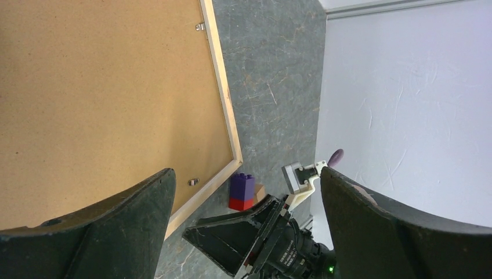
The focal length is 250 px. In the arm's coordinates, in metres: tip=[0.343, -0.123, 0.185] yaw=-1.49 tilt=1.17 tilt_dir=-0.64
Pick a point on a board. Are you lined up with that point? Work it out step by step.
Board: pixel (116, 113)
Spot straight below the gripper: (97, 149)
Offset right in the image ≈ 0.020 m
Offset up in the image ≈ 0.035 m
Image right, in the arm's axes = (cos(yaw), sin(yaw)) = (cos(-1.49), sin(-1.49)) = (0.081, -0.997)
Image up, in the arm's axes = (-sin(yaw), cos(yaw)) = (0.997, 0.081)
Move = offset right × image right + offset up × image up = 0.020 × (0.081, -0.997) + 0.035 × (0.997, 0.081) = (0.037, -0.017) m
Goal = tip + move = (0.343, -0.123) + (0.037, -0.017) = (0.380, -0.140) m
Length of the move = √(0.037² + (-0.017)²) = 0.041 m
Lined up (within 0.02 m)? 0.041 ≥ 0.02, so no
